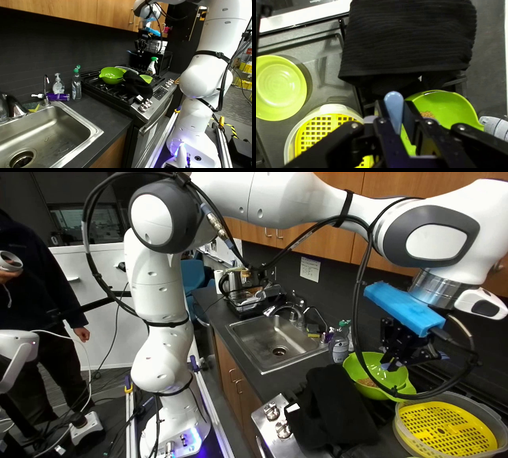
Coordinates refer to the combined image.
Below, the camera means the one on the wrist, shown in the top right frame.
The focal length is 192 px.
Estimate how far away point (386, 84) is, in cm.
34.4
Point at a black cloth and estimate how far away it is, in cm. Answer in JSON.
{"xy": [408, 39], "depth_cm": 29.0}
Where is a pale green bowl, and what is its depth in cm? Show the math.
Location: (276, 88)
Opposite edges: (273, 120), (285, 58)
Apparent span = sqrt((285 - 273)^2 + (120 - 58)^2) = 63 px
Actual span ≈ 12.2 cm
Depth = focal length * actual span / apparent span = 192 * 12.2 / 63 = 37.2 cm
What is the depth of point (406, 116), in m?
0.156
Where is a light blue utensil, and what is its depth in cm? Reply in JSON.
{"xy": [393, 102], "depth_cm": 16.4}
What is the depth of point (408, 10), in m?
0.292
